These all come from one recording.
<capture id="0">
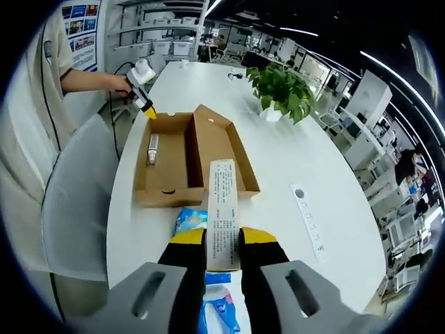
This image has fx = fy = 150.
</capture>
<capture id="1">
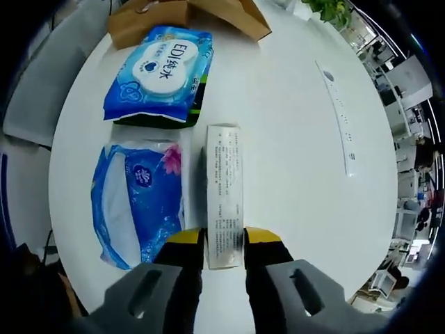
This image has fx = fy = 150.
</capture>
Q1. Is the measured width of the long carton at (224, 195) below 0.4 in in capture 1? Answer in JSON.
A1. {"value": false}

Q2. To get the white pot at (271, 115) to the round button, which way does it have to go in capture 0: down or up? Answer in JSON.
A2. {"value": "down"}

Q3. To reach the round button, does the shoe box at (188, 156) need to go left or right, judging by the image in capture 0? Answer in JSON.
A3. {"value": "right"}

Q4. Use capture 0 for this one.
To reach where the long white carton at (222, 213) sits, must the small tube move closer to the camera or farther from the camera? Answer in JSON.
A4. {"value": "closer"}

